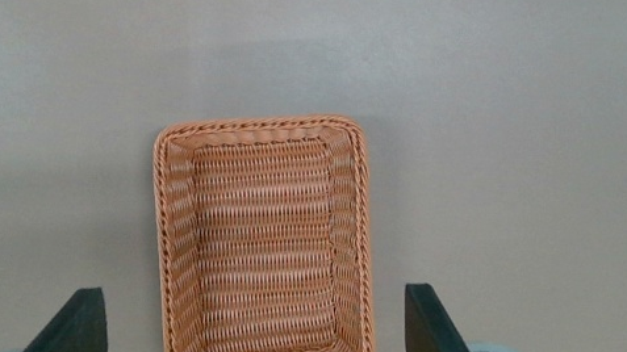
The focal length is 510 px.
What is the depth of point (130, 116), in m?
0.64
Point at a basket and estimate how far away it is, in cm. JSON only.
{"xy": [262, 200], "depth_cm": 64.6}
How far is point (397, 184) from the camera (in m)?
0.65
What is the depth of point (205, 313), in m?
0.65
